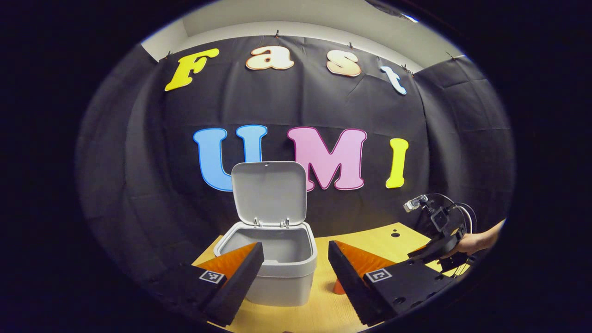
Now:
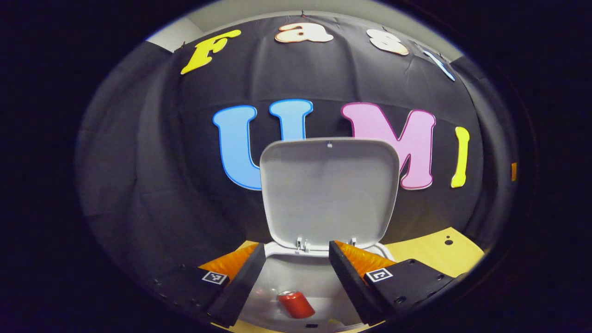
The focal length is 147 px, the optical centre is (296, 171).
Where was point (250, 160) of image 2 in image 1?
[223, 170]
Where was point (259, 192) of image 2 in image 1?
[230, 193]
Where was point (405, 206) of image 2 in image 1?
[342, 202]
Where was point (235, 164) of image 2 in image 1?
[211, 174]
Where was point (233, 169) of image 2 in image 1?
[210, 177]
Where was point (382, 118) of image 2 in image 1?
[318, 138]
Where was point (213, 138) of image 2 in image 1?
[193, 152]
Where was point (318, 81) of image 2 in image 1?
[273, 110]
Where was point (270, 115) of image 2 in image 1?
[237, 137]
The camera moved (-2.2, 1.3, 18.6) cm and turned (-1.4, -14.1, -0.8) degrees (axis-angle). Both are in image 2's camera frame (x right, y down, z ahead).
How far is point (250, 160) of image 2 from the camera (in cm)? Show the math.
Match in image 1: (223, 170)
Lens distortion: too large to triangulate
Depth ≈ 45.5 cm
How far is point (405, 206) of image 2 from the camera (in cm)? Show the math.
Match in image 1: (342, 202)
Lens distortion: too large to triangulate
Depth ≈ 41.7 cm
